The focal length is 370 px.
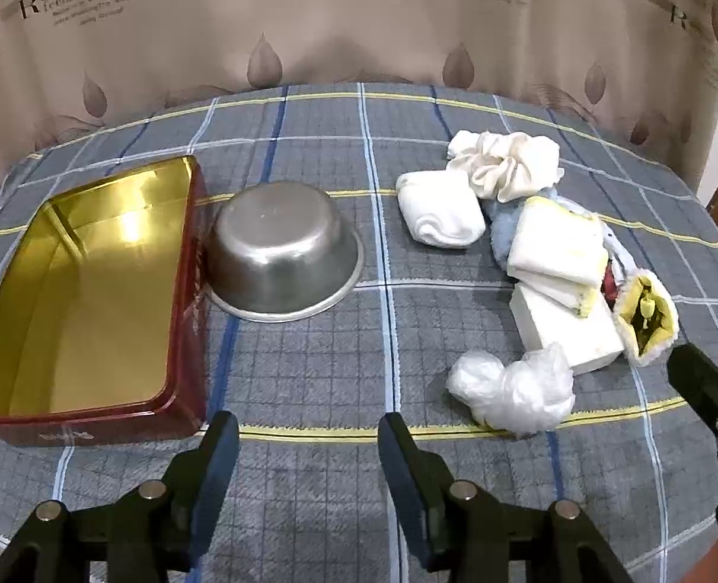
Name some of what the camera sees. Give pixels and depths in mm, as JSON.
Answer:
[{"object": "red tin", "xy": [88, 298], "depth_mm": 242}, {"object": "steel bowl", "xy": [283, 250], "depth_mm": 230}, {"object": "white sock", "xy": [440, 206], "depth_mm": 285}, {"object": "crumpled plastic wad", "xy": [511, 387], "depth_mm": 180}, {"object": "tabletop", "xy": [301, 511], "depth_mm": 162}]

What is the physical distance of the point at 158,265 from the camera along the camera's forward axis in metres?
0.27

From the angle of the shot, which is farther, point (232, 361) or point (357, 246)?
point (357, 246)

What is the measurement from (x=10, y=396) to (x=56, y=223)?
0.19 m

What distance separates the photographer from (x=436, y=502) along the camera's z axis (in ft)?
0.23

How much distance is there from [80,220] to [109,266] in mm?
87

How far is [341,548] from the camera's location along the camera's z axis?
0.15m

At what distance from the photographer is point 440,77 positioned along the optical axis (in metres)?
0.48

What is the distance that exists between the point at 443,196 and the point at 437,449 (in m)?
0.20

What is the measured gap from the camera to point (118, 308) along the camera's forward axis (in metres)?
0.24

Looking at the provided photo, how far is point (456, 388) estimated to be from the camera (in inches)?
7.52

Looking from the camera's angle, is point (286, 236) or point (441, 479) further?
point (286, 236)

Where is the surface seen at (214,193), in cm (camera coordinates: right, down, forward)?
(-13.8, -9.9, 32.7)

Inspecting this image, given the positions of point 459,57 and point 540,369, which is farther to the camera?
point 459,57

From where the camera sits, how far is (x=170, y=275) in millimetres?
259

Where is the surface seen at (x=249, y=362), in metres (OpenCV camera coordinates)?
(-0.069, 0.045, 0.219)

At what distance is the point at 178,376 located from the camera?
0.16 metres

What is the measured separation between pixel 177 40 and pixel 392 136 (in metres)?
0.34
